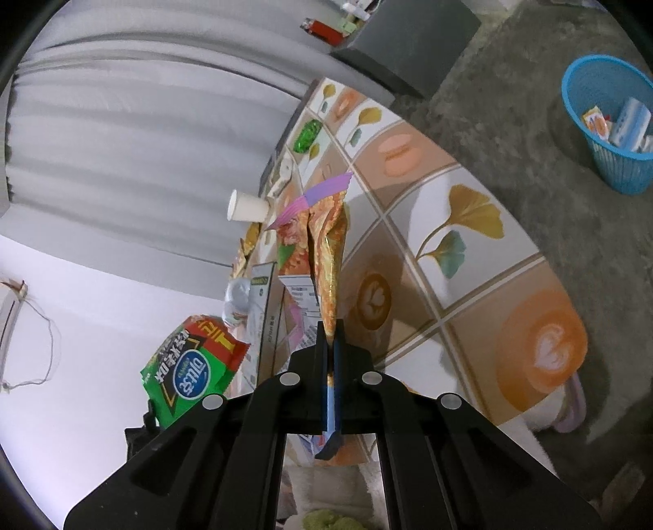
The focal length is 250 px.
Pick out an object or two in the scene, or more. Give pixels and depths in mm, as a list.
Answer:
- orange-gold wrapper (326, 252): 113 mm
- patterned table (469, 228): 132 mm

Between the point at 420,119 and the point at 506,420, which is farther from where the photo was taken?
the point at 420,119

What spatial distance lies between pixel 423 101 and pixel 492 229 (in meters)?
0.980

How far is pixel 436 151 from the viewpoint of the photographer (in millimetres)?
171

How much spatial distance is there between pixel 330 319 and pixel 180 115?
1203mm

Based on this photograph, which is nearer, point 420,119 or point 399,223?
point 399,223

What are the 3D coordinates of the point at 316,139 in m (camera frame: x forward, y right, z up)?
(0.378, -0.026, 0.219)

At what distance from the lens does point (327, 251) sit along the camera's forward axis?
11.3cm

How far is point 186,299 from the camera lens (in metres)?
1.290

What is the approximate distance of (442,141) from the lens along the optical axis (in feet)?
2.313

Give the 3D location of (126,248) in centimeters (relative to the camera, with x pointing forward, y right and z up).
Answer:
(113.6, -125.2, 13.5)

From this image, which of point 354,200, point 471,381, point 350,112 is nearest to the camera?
point 471,381

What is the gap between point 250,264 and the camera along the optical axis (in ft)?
1.900

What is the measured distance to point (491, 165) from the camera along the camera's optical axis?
1.781 ft

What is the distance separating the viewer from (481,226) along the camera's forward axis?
0.125 meters

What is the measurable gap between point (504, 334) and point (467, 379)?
0.102 feet

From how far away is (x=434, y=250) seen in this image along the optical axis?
5.76 inches

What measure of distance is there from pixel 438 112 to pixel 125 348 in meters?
2.208
